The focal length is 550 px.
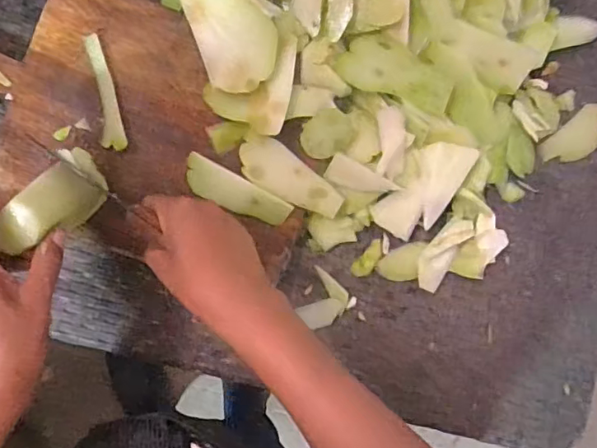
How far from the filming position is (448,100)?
539 mm

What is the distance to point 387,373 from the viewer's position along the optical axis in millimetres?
564

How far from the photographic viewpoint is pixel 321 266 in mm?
560

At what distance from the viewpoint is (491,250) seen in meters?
0.574

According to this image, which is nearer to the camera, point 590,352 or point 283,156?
point 283,156

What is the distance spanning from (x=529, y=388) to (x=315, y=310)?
0.789ft

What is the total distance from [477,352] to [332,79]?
0.314 meters

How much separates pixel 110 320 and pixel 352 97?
1.054 ft

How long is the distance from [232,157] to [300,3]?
0.510 ft

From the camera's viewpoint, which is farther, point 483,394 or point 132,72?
point 483,394

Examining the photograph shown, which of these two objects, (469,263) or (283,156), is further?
(469,263)

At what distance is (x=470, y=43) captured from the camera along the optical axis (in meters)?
0.533

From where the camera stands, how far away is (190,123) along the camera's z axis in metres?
0.514

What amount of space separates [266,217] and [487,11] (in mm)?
285

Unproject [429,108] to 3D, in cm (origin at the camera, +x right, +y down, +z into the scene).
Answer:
(12.4, -11.0, 53.4)

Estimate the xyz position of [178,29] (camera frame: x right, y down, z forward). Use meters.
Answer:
(-0.115, -0.185, 0.517)

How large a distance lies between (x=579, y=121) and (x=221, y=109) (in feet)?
1.217

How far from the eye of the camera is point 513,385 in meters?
0.587

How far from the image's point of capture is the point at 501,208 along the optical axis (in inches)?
23.40

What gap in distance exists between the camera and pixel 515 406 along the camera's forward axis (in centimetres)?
58.6

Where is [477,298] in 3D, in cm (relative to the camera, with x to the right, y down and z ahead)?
(18.3, 7.7, 58.0)
